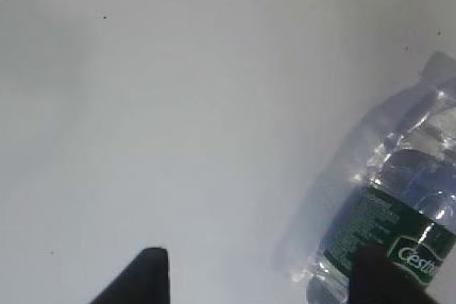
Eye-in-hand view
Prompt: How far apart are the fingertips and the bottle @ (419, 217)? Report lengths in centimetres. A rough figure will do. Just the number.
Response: 20

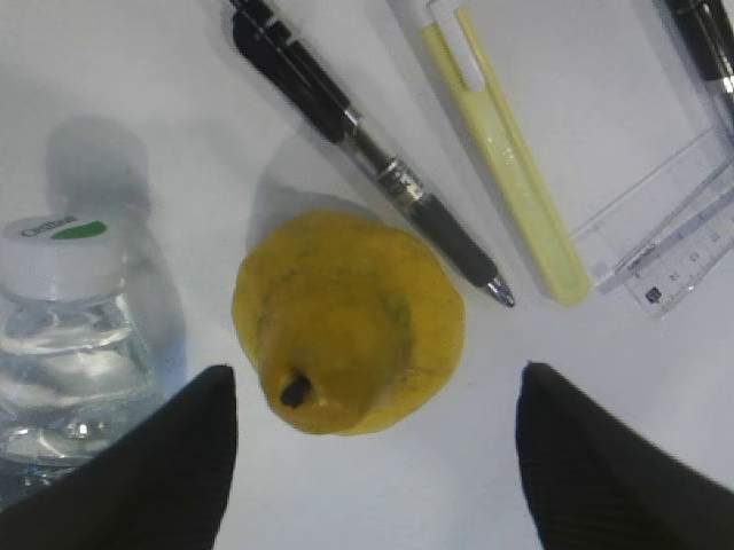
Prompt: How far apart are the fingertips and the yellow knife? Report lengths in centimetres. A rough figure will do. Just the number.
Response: 11

